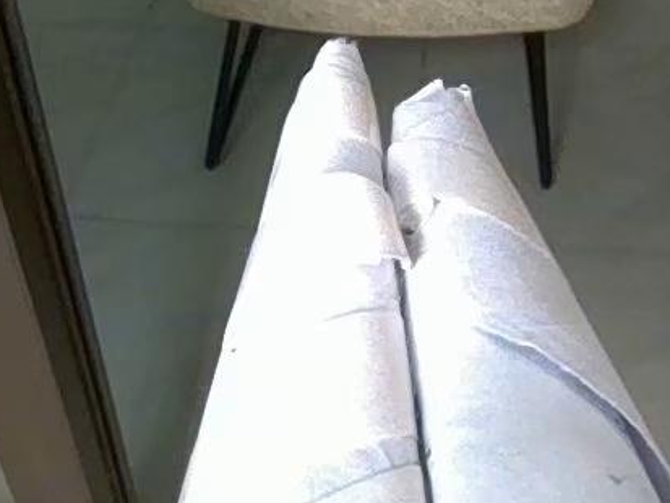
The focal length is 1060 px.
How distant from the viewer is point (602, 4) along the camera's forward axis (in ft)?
6.910

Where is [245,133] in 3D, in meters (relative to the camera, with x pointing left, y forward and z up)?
(0.165, 1.853, 0.208)

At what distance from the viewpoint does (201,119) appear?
1883mm

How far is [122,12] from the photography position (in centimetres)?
211.5

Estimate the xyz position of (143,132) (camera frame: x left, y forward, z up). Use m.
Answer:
(0.350, 1.862, 0.213)

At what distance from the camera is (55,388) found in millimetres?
823

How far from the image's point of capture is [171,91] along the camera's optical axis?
1945 millimetres

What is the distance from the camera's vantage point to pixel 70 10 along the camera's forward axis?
2111mm

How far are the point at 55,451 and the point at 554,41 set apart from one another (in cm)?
143.5

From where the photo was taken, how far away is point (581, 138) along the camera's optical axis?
182.1 centimetres

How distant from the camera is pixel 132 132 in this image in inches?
73.30

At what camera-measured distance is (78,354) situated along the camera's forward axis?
2.809 ft

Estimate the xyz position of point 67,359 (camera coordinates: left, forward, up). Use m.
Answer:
(0.216, 0.830, -0.086)
